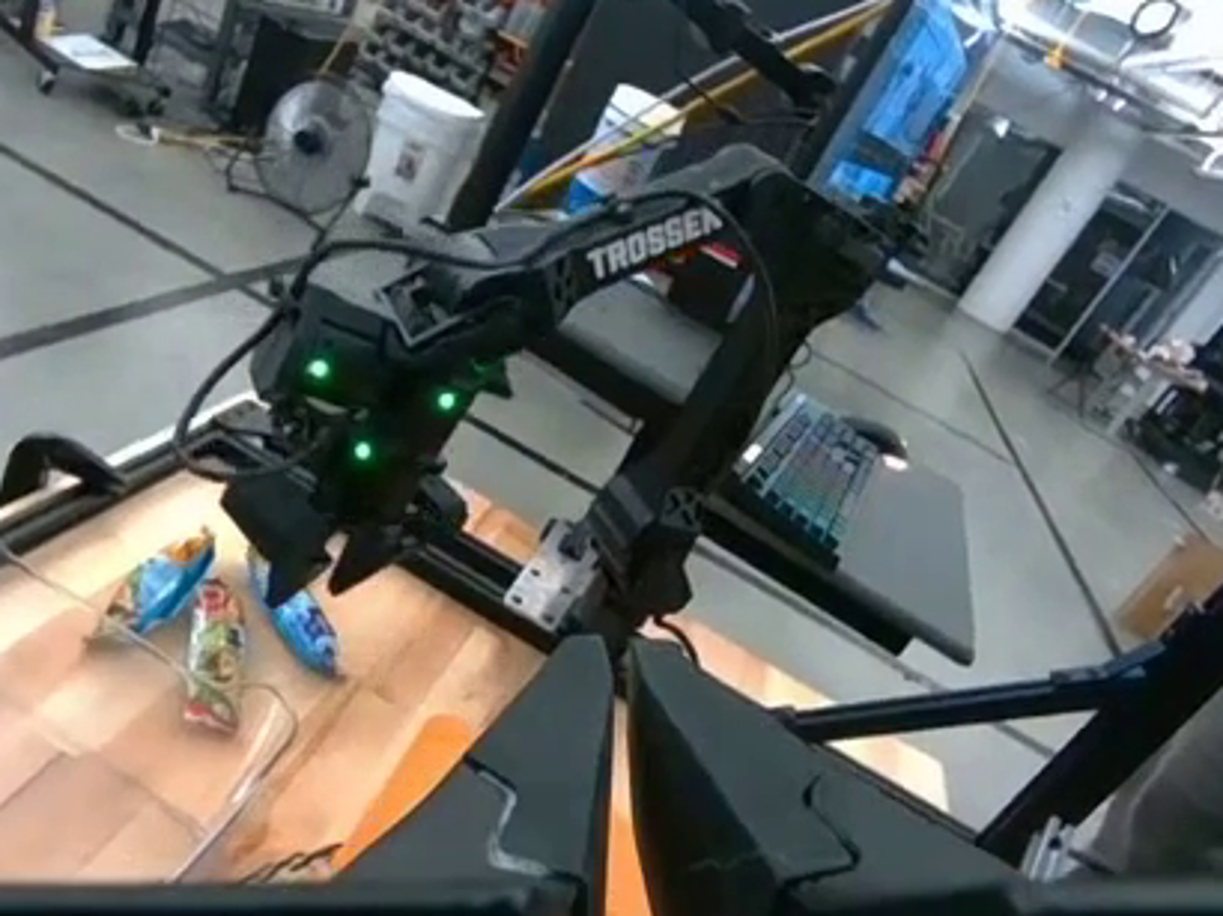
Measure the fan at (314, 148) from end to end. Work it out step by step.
Physical size ≈ 51.5 cm
Endpoints: (289, 208), (342, 84)
Size in pixels = sqrt((342 - 289)^2 + (208 - 84)^2) = 135 px
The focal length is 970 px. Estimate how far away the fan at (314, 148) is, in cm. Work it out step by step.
Distance = focal length * physical size / size in pixels = 970 * 51.5 / 135 = 370.0 cm
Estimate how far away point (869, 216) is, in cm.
63.5
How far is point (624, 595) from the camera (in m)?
0.786
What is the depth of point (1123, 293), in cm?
498.0
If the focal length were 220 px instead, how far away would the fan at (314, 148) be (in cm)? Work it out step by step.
Distance = focal length * physical size / size in pixels = 220 * 51.5 / 135 = 83.9 cm
